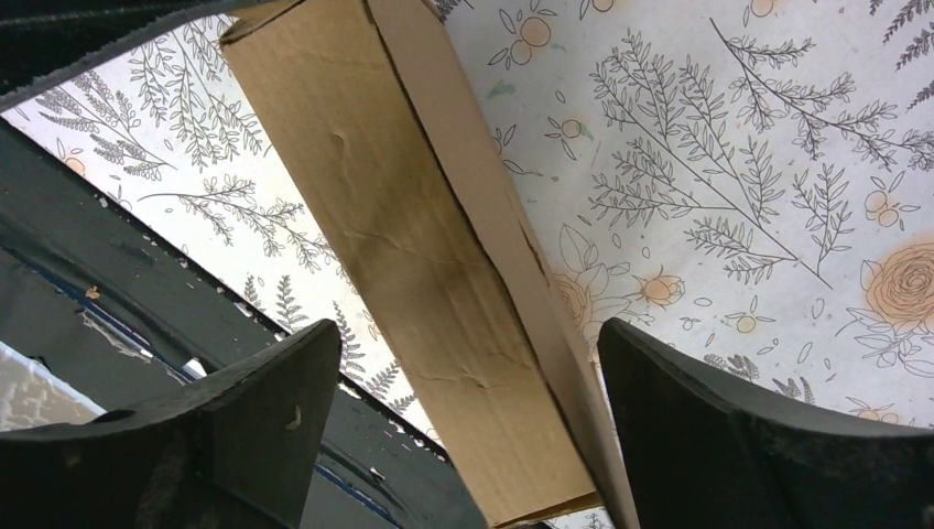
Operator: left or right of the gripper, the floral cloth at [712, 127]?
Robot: right
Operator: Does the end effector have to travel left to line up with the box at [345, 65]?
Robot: Yes
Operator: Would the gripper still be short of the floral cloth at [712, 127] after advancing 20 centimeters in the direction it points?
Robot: No
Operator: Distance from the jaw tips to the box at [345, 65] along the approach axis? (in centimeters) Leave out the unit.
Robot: 3.3
